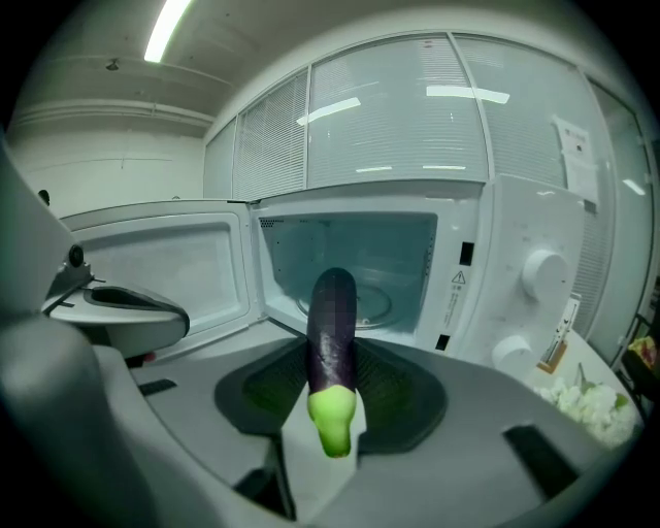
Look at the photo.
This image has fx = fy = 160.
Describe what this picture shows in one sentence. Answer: A gripper holds a dark purple eggplant with a green end in front of a white microwave, in a room with glass partitions and window blinds.
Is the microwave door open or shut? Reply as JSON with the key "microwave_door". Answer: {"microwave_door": "open"}
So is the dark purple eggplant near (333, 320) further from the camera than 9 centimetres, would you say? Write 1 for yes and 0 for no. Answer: 1
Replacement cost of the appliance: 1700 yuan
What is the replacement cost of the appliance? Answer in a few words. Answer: 1700 yuan
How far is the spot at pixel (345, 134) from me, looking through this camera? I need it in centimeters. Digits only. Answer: 77.7
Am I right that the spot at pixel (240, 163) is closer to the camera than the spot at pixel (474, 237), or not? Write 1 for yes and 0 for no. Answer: 0
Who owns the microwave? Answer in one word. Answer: Unknown
